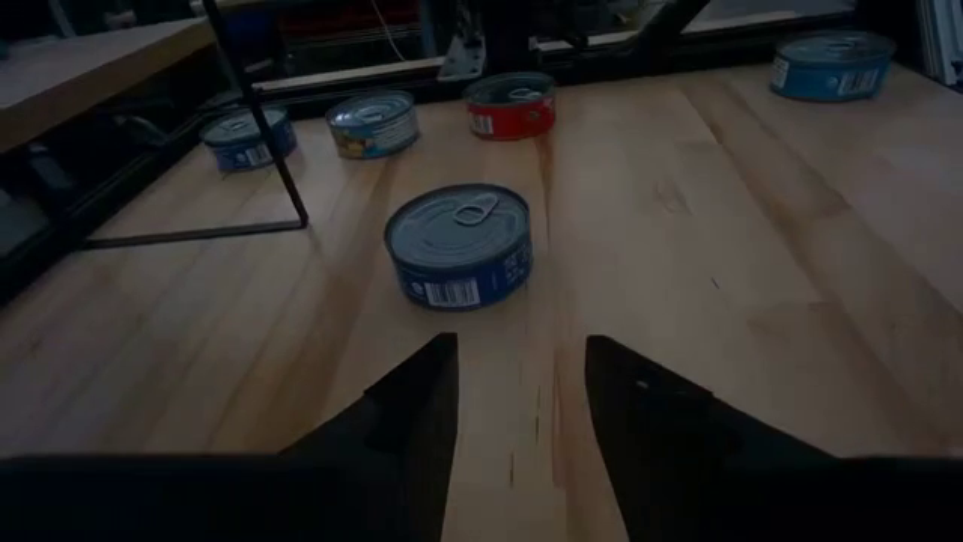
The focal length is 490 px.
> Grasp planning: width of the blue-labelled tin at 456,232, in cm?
7.4
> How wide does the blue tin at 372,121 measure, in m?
0.077
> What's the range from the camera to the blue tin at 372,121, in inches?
16.8
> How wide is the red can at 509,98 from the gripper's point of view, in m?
0.075
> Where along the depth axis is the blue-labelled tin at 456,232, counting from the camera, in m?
0.275
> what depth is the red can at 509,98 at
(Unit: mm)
427
